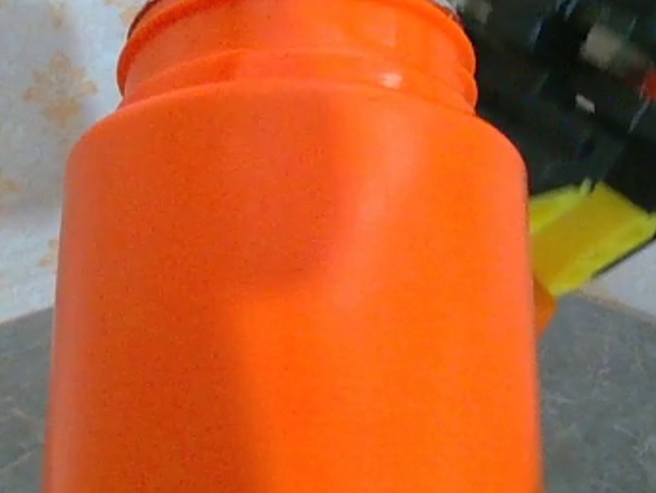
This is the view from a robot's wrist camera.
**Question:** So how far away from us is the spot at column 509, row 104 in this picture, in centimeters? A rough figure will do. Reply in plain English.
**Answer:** The spot at column 509, row 104 is at a depth of 21 cm.

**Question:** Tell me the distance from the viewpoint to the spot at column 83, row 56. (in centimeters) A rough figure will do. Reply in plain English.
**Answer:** From the viewpoint of this photo, the spot at column 83, row 56 is 54 cm away.

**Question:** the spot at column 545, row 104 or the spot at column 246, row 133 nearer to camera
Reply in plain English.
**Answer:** Looking at the spot at column 545, row 104 and the spot at column 246, row 133, the camera sits closer to the spot at column 246, row 133.

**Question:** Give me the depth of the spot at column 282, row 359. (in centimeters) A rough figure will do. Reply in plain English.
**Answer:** Relative to the camera, the spot at column 282, row 359 sits at a depth of 6 cm.

